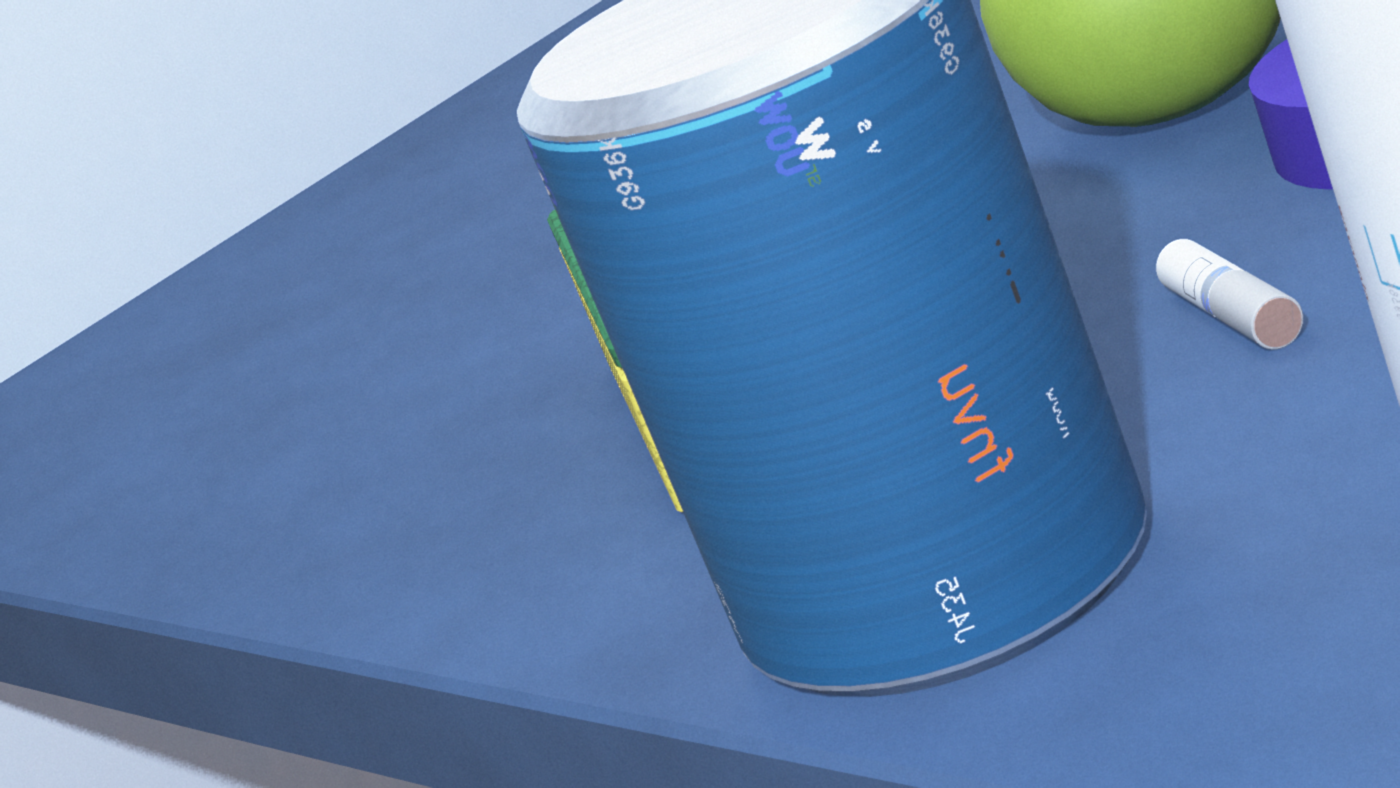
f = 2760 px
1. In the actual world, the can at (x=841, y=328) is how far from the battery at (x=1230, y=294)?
5.0 inches
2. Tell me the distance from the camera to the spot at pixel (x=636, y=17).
17.8 inches
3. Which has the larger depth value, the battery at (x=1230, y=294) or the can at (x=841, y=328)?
the battery
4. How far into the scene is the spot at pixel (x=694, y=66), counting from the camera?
16.3 inches
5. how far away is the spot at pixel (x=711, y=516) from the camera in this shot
17.7 inches
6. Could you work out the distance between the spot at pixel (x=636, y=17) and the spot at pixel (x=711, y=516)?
3.3 inches
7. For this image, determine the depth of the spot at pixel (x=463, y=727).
20.5 inches
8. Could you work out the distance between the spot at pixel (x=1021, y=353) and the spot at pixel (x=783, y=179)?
2.0 inches
